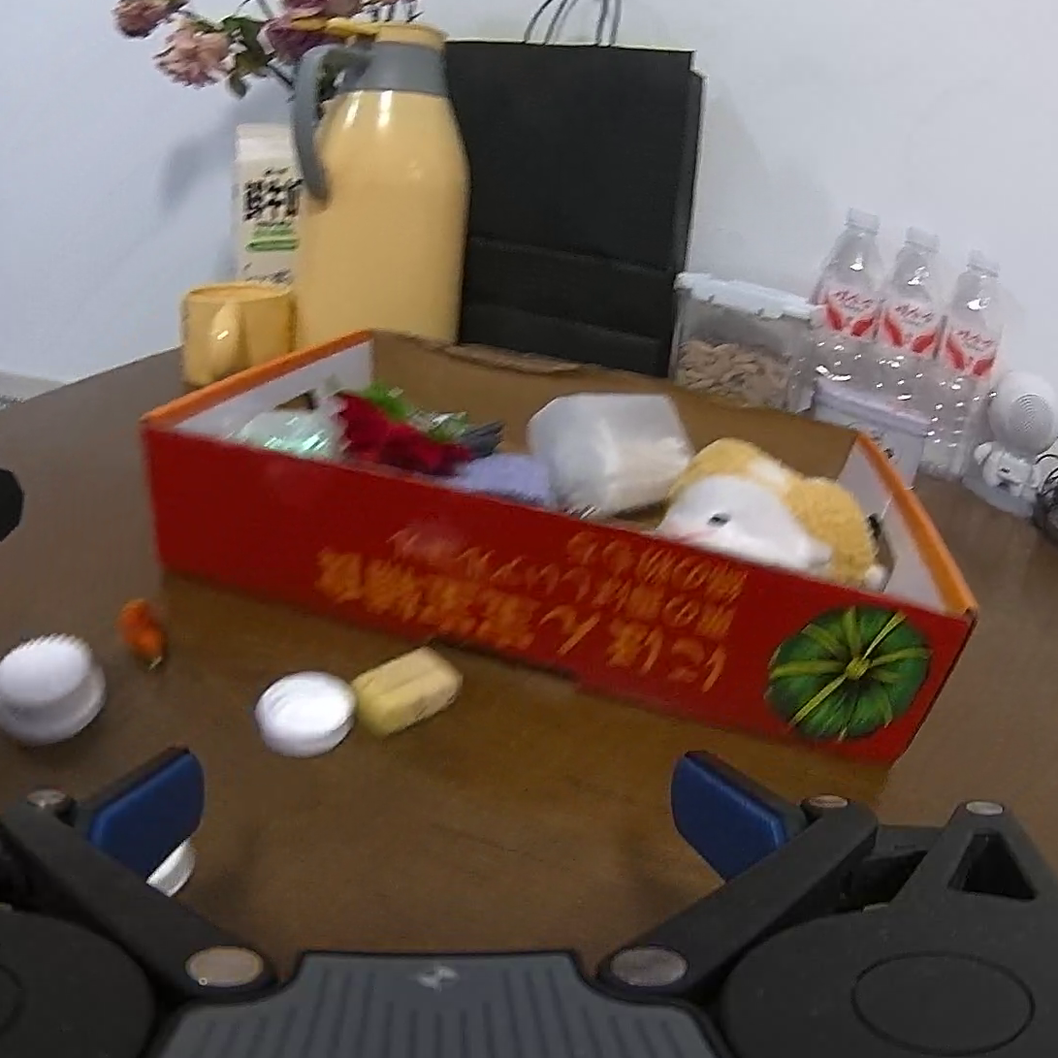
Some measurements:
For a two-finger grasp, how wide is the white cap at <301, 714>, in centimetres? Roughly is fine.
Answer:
Around 3 centimetres across.
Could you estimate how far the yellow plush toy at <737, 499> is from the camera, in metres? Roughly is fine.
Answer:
Looks like 0.27 metres.
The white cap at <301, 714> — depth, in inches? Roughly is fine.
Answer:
Approximately 9 inches.
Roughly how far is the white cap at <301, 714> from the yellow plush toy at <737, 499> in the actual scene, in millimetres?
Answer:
Around 182 millimetres.
